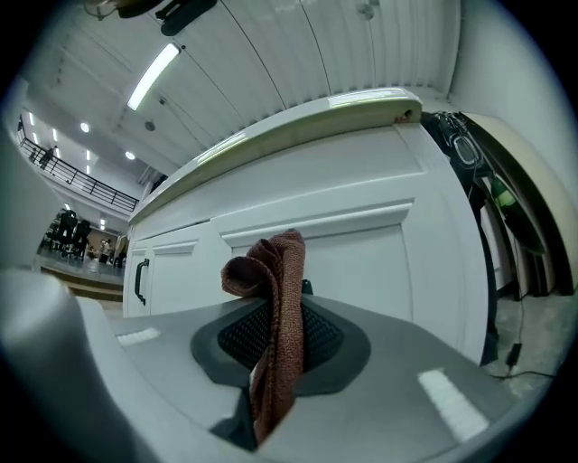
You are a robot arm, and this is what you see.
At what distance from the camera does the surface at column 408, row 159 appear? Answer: It's about 0.122 metres away.
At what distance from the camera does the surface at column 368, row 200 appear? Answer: It's about 0.121 metres away.
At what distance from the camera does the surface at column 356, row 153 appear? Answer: It's about 0.151 metres away.
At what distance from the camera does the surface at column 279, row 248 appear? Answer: It's about 0.104 metres away.
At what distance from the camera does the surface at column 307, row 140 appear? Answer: It's about 0.183 metres away.
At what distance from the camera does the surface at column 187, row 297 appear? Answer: It's about 0.184 metres away.
